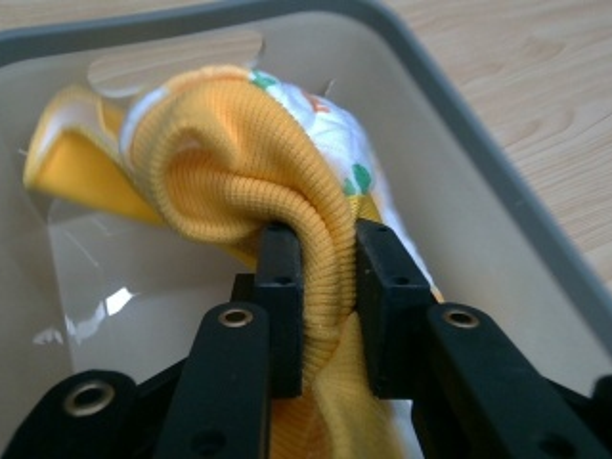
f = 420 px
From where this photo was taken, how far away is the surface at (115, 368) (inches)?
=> 7.4 inches
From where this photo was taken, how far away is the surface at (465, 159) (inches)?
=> 6.9 inches
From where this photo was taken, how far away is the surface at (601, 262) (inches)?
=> 10.0 inches
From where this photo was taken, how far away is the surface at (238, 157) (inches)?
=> 3.8 inches
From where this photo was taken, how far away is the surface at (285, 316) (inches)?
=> 3.0 inches
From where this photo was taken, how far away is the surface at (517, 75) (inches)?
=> 12.8 inches
